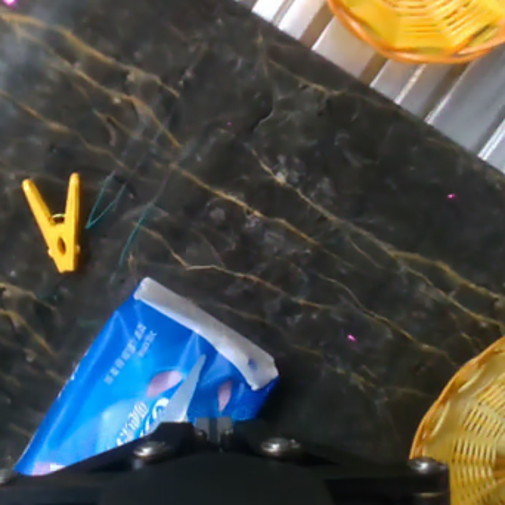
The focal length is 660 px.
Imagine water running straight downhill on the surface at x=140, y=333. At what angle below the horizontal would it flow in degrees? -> 16
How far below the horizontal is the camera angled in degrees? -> 78
